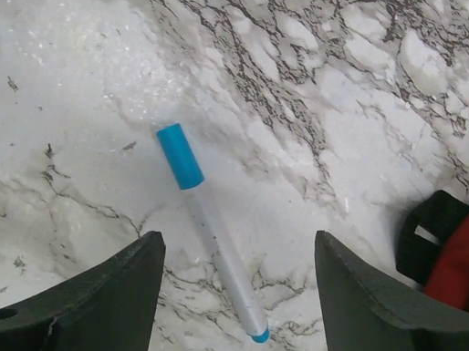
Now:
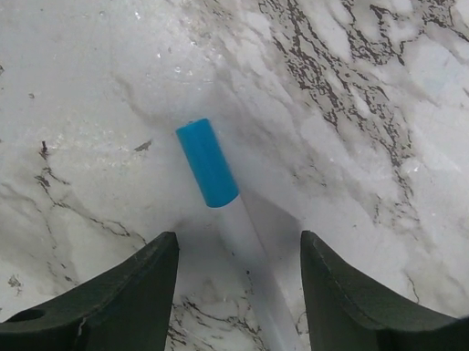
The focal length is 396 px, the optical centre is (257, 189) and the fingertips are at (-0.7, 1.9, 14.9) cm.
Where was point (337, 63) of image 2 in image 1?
[270, 83]
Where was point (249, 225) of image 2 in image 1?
[213, 202]
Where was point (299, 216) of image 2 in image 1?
[250, 195]
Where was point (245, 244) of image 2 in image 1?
[212, 216]
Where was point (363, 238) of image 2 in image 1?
[297, 210]
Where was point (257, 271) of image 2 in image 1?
[222, 238]
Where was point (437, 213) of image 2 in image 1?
[347, 189]
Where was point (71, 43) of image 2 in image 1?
[73, 68]
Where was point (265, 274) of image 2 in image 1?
[227, 241]
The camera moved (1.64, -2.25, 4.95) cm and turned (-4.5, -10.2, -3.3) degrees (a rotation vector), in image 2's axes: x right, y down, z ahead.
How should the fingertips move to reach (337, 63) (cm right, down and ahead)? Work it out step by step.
Same point in image 1: (270, 83)
Lens distortion: small
Without the rotation = (270, 83) rotated by (4.5, 10.2, 3.3) degrees = (350, 49)
Shift in y = 49 − 63 = -14 px
Pixels from centre = 49 − 189 = -140 px
Depth = (focal length × move down − pixels from centre × move ahead) / shift = (396 × (-2.25) − (-140) × 4.95) / (-14) = (-891 − (-693)) / (-14) = -198 / (-14) = 14.1 cm
Right of the camera = (x − centre x) × depth / focal length = (337 − 257) × 14.1 / 396 = 2.8 cm
Down from the camera = (y − centre y) × depth / focal length = (63 − 189) × 14.1 / 396 = -4.5 cm
From the fingertips = (right, down, depth) − fingertips = (2.8, -4.5, 14.1) − (-0.7, 1.9, 14.9) = (3.5, -6.4, -0.8) cm
Would the fingertips close on that exact spot? no
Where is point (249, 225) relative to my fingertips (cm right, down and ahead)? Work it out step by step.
Same point in image 1: (213, 202)
Lens distortion: small
Without the rotation = (213, 202) rotated by (4.5, 10.2, 3.3) degrees = (284, 170)
Shift in y = 170 − 225 = -55 px
Pixels from centre = 170 − 189 = -19 px
Depth = (focal length × move down − pixels from centre × move ahead) / shift = (396 × (-2.25) − (-19) × 4.95) / (-55) = (-891 − (-94.05)) / (-55) = -796.95 / (-55) = 14.5 cm
Right of the camera = (x − centre x) × depth / focal length = (249 − 257) × 14.5 / 396 = -0.3 cm
Down from the camera = (y − centre y) × depth / focal length = (225 − 189) × 14.5 / 396 = 1.3 cm
From the fingertips = (right, down, depth) − fingertips = (-0.3, 1.3, 14.5) − (-0.7, 1.9, 14.9) = (0.4, -0.6, -0.4) cm
Would the fingertips close on that exact spot? yes
